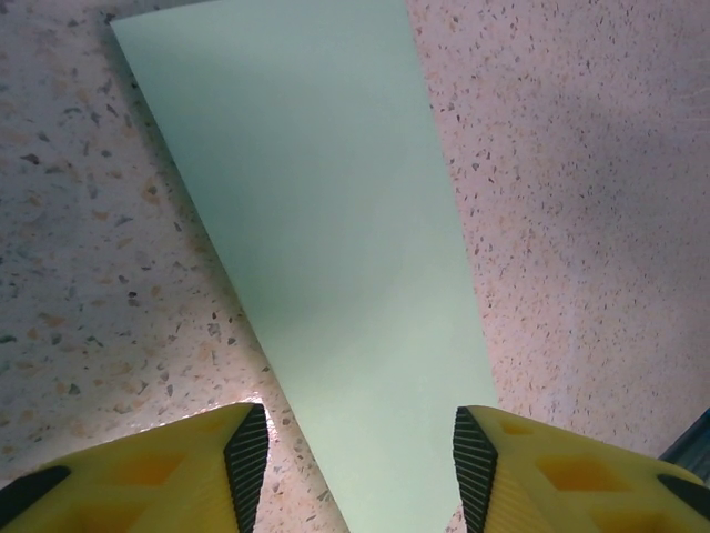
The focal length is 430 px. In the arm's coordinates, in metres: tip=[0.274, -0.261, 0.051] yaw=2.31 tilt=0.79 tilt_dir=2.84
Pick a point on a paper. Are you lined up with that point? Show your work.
Paper: pixel (290, 104)
Where the gripper would land if lowered straight down: (267, 372)
Gap right in the image ≈ 0.008 m
Gap up in the image ≈ 0.077 m
Image right, in the arm's axes = (cos(yaw), sin(yaw)) = (cos(2.31), sin(2.31)) = (-0.674, 0.739)
Image up, in the arm's axes = (-sin(yaw), cos(yaw)) = (-0.739, -0.674)
Move = gap right * image right + gap up * image up = 0.008 * (-0.674, 0.739) + 0.077 * (-0.739, -0.674) = (-0.062, -0.046) m
Target = tip + move = (0.274, -0.261) + (-0.062, -0.046) = (0.212, -0.307) m
Distance to move = sqrt((-0.062)^2 + (-0.046)^2) = 0.077 m
Lined up (within 0.02 m)? 0.077 >= 0.02, so no
